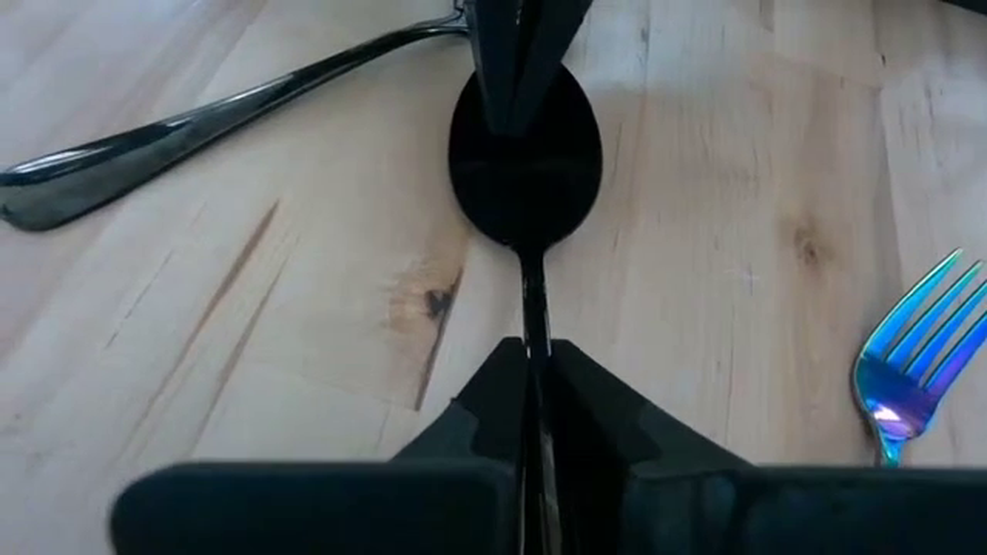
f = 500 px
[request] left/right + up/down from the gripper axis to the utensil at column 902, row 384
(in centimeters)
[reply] Right: 10.3 cm / down: 2.1 cm
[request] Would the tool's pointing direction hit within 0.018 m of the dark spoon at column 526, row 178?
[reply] No
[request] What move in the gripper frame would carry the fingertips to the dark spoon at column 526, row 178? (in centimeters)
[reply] Left: 0.1 cm / up: 3.2 cm / forward: 4.4 cm
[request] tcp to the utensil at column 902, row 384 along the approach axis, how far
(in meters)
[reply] Around 0.022 m
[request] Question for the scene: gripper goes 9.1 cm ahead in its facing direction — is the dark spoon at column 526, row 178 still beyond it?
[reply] No
